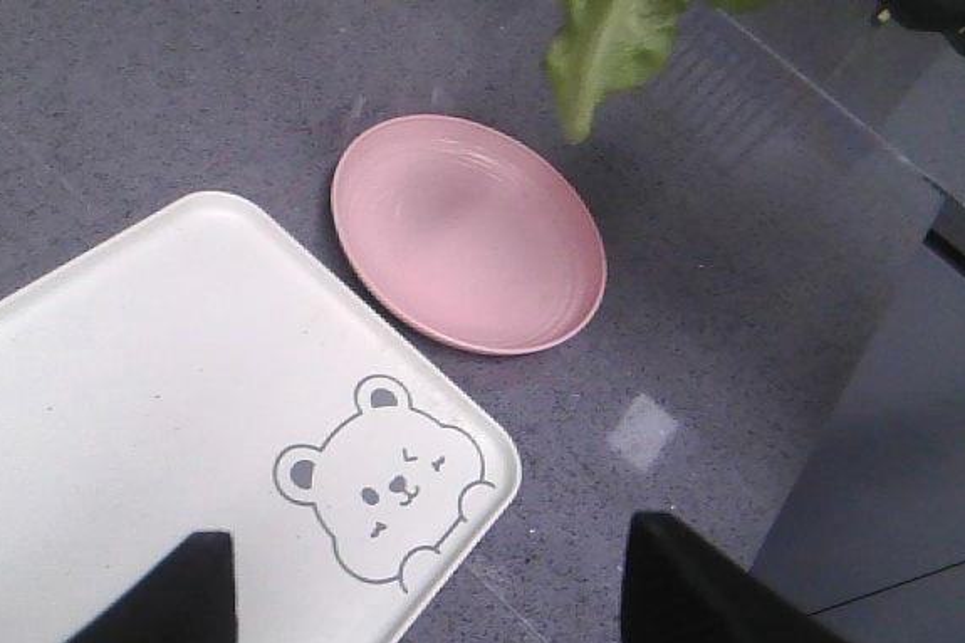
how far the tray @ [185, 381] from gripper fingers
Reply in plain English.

From the fingertips, the distance to the tray @ [185, 381] comes to 0.365 meters.

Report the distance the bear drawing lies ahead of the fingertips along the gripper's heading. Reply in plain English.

Ignoring sideways offset, the bear drawing is ahead of the fingertips along the gripper's pointing direction by 0.311 meters.

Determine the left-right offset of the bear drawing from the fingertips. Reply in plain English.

Seen from the wrist camera, the bear drawing is offset from the fingertips by 0.016 meters to the left.

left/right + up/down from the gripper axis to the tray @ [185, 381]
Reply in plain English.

Aligning the claw with the tray @ [185, 381] in the end effector's frame takes 0.127 meters to the left and 0.105 meters down.

